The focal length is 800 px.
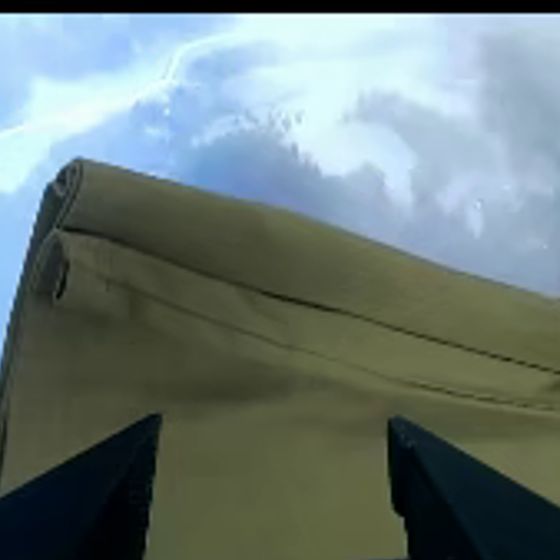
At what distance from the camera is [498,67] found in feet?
1.500

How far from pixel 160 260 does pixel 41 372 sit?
0.071 meters

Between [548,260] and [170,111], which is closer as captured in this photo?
[170,111]

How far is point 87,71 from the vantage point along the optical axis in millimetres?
342

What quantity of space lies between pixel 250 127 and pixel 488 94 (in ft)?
0.506

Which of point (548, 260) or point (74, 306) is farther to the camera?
point (548, 260)

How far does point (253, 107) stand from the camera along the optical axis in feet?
1.258

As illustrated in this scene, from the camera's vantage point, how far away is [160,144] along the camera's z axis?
1.190 feet

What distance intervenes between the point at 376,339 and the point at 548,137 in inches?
7.25

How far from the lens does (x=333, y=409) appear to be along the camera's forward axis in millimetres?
399

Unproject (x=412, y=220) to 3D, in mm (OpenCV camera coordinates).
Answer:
(73, -33, 443)

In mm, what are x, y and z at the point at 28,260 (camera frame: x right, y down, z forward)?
(-107, -8, 336)

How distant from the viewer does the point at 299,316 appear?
1.249 feet

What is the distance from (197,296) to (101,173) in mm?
70

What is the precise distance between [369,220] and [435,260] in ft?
0.177

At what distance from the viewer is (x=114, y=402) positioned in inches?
13.93

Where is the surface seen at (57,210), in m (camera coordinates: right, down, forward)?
(-0.092, -0.029, 0.331)

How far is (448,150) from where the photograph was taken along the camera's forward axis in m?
0.449

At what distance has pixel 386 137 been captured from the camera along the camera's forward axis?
0.425 metres

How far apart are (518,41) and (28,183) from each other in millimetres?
290
